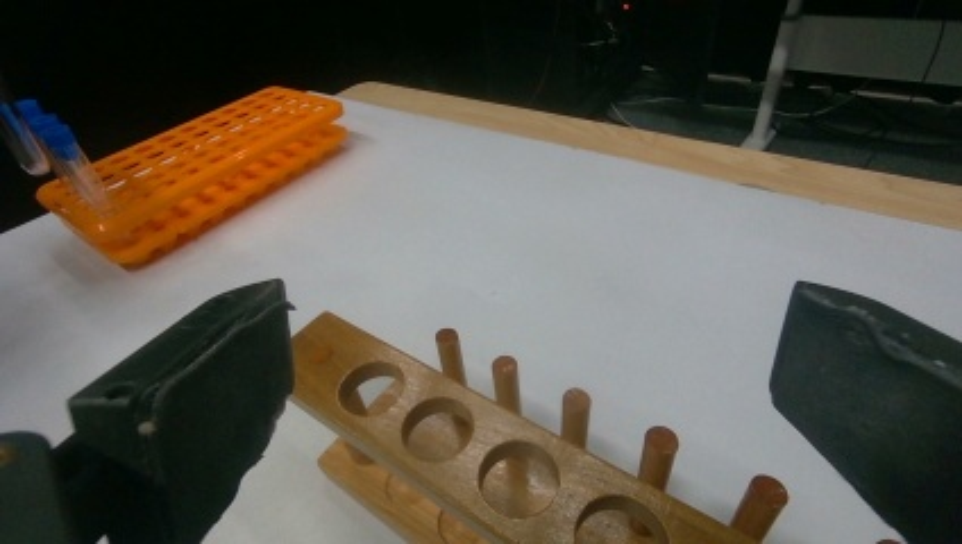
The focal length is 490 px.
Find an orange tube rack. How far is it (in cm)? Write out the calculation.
Pixel: (182, 180)
Endpoints: (75, 233), (338, 117)
Span in the image = sqrt((338 - 75)^2 + (233 - 117)^2) = 287 px
Physical span: about 23.3 cm
Depth = focal length * physical span / span in the image = 490 * 23.3 / 287 = 39.8 cm
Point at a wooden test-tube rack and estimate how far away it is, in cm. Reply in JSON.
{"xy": [461, 472], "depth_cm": 14.2}
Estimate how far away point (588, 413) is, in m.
0.170
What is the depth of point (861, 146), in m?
1.542
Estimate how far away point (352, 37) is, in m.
1.443
